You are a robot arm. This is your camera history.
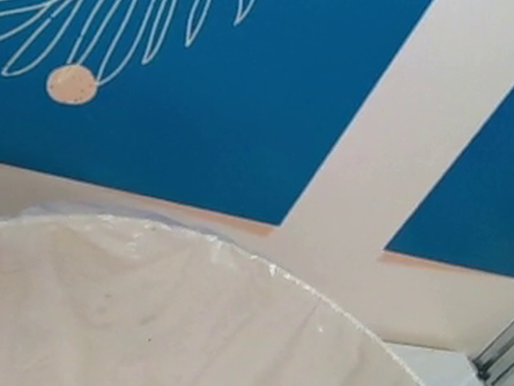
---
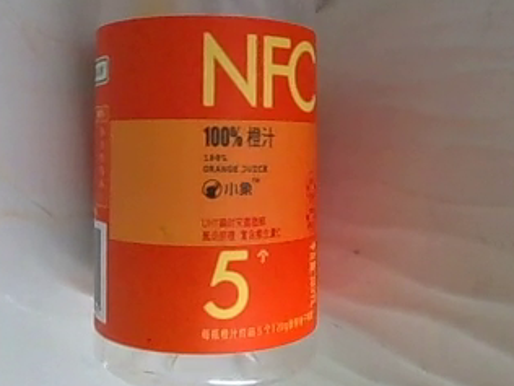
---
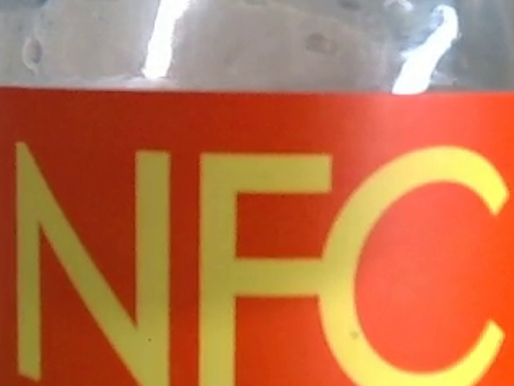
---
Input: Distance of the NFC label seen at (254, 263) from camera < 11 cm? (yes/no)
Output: Yes.
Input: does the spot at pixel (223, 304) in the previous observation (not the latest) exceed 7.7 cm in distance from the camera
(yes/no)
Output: Yes.
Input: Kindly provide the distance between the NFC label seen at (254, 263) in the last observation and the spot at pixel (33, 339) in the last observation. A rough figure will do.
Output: 2 cm.
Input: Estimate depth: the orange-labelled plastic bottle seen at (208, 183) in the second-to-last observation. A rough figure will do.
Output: 14 cm.
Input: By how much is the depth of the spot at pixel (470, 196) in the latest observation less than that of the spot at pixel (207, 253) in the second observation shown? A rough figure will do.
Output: 9 cm.
